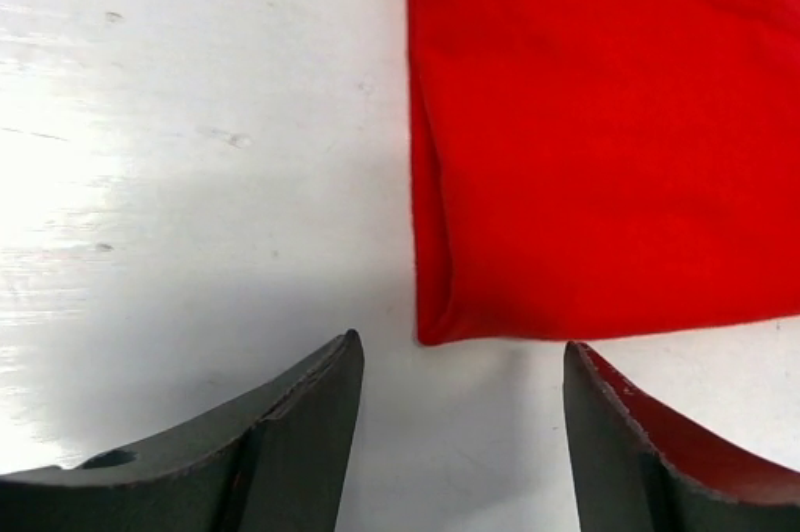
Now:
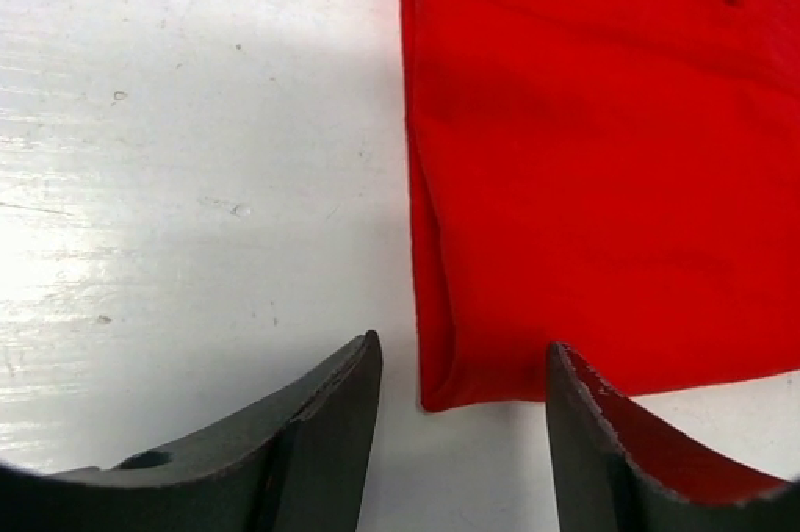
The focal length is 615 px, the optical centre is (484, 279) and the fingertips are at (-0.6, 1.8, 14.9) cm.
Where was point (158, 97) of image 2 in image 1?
[153, 20]
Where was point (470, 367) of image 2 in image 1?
[467, 305]
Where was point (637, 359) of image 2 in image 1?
[632, 300]
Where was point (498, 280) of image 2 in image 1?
[497, 219]
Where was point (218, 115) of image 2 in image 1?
[215, 40]
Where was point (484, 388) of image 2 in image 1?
[481, 325]
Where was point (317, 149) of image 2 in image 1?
[316, 79]
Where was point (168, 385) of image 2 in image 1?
[167, 313]
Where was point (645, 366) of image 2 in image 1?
[639, 308]
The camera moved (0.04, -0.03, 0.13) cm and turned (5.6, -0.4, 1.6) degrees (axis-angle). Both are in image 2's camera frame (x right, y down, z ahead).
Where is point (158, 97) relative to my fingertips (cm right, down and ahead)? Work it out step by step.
Match in image 1: (153, 20)
Lens distortion: small
Corrected for the turn = (153, 20) rotated by (-5.6, 0.4, -1.6) degrees = (164, 98)
Shift in x = 164 - 158 = 6 px, too small to triangulate
Estimated depth: about 13.6 cm
Right of the camera = (x - centre x) * depth / focal length = (158 - 484) * 13.6 / 615 = -7.2 cm
Down from the camera = (y - centre y) * depth / focal length = (97 - 279) * 13.6 / 615 = -4.0 cm
Offset = (right, down, depth) - fingertips = (-7.2, -4.0, 13.6) - (-0.6, 1.8, 14.9) = (-6.6, -5.8, -1.3) cm
Between the fingers? no
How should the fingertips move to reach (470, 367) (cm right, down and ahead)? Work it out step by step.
Match in image 1: (467, 305)
Lens distortion: small
Corrected for the turn = (467, 305) rotated by (-5.6, 0.4, -1.6) degrees = (473, 366)
Shift in x = 473 - 470 = 3 px, too small to triangulate
Estimated depth: about 15.9 cm
Right of the camera = (x - centre x) * depth / focal length = (470 - 484) * 15.9 / 615 = -0.4 cm
Down from the camera = (y - centre y) * depth / focal length = (367 - 279) * 15.9 / 615 = 2.3 cm
Offset = (right, down, depth) - fingertips = (-0.4, 2.3, 15.9) - (-0.6, 1.8, 14.9) = (0.2, 0.5, 1.0) cm
Between the fingers? maybe
